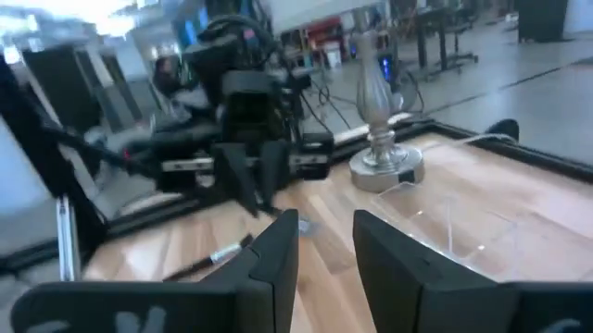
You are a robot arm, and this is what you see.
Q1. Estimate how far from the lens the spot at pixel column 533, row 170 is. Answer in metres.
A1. roughly 0.435 meters

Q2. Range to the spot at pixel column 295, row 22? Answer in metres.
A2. roughly 0.379 meters

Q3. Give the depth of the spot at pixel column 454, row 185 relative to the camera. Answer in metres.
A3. roughly 0.452 meters

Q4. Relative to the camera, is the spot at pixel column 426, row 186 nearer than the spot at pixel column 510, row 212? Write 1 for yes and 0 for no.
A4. 0

